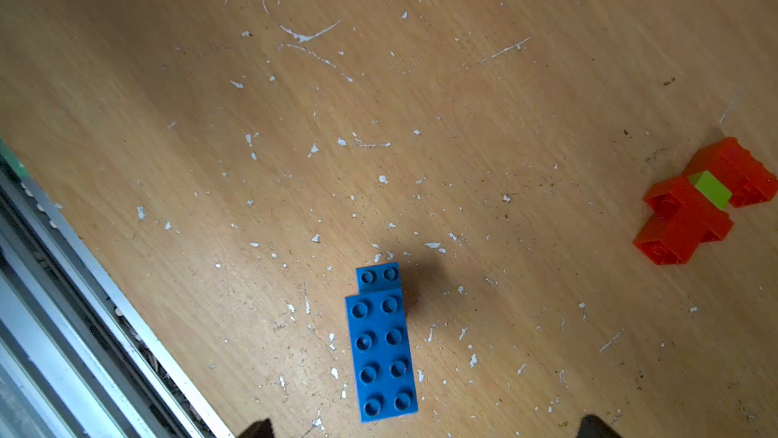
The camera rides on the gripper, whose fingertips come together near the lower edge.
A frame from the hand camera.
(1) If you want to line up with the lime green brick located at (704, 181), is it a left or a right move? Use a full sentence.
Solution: Horizontally, the lime green brick located at (704, 181) is offset from the gripper to the right.
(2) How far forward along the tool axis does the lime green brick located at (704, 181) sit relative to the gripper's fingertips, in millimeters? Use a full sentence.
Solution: The fingertips would draw level with the lime green brick located at (704, 181) after a forward move of 214 millimeters.
